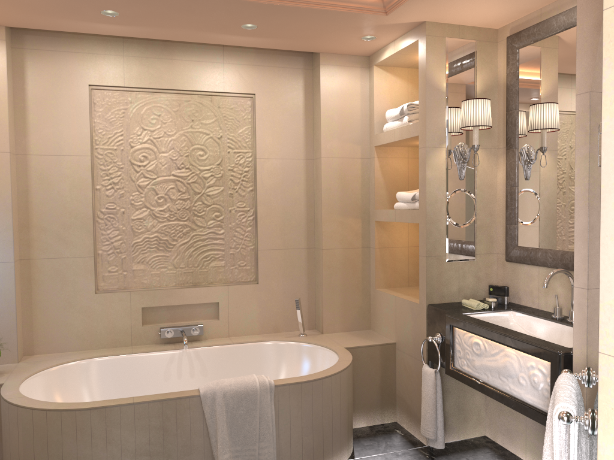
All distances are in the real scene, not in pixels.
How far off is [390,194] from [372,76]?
84 centimetres

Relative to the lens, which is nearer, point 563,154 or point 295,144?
point 563,154

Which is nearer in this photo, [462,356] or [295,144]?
[462,356]

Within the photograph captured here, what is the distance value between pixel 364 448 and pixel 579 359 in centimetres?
173

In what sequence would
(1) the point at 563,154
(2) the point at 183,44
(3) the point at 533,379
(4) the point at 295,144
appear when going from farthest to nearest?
(4) the point at 295,144
(2) the point at 183,44
(1) the point at 563,154
(3) the point at 533,379

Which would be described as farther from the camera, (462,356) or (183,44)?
(183,44)

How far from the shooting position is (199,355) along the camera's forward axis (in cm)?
346

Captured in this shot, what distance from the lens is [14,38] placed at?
3198mm

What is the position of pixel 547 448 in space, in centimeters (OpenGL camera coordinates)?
(68, -62, -150)

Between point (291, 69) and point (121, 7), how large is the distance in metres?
1.29

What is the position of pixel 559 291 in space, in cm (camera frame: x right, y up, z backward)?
(133, -32, -281)

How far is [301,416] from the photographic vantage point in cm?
276

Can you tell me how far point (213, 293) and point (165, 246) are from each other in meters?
0.46

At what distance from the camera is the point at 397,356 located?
11.5 feet

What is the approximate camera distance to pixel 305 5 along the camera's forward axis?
282 centimetres

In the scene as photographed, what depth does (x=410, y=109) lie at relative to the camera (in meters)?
3.34

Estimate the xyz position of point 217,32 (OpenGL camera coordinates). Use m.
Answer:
(-0.54, 1.19, -3.20)

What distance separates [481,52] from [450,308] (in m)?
1.53

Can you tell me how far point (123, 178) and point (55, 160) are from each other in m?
0.41

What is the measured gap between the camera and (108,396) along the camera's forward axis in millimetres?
3222

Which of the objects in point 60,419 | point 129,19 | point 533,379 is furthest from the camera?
point 129,19

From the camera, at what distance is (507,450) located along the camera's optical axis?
3107mm

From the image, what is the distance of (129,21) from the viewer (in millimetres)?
3005
